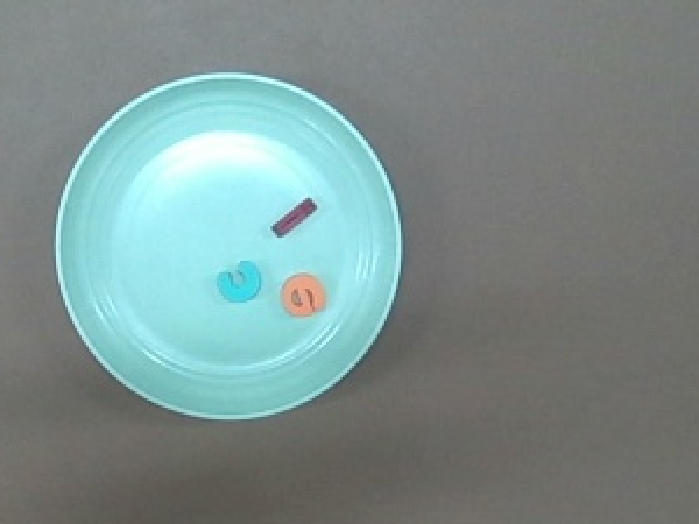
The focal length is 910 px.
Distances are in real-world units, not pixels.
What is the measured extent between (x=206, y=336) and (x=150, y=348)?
0.034m

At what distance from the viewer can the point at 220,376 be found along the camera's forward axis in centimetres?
54.2

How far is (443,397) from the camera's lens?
570mm

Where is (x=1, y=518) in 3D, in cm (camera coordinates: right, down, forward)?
(-22.1, 16.2, 53.8)

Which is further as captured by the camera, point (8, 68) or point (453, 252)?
point (453, 252)

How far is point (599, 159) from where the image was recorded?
568 millimetres

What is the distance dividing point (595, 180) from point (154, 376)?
287mm

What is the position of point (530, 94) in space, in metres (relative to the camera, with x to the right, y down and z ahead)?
(0.103, -0.095, 0.558)

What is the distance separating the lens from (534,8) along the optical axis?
0.554 m

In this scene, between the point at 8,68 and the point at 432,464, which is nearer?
the point at 8,68

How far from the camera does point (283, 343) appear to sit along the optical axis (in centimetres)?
54.7

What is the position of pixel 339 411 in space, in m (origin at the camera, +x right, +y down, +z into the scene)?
(-0.007, 0.094, 0.561)

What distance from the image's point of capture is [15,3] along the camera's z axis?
0.513 metres

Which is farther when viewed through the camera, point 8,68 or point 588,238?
point 588,238

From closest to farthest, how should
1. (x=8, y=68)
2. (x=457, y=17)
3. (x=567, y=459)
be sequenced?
(x=8, y=68) → (x=457, y=17) → (x=567, y=459)

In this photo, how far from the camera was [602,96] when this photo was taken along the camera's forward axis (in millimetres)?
564

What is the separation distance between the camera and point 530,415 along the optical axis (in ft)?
1.897

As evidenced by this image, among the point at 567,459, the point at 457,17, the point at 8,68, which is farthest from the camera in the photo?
the point at 567,459

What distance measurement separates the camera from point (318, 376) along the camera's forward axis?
1.771ft

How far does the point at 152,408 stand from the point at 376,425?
140mm

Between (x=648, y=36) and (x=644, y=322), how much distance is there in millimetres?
168

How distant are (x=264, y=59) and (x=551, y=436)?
11.45 inches

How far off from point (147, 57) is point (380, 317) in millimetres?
201
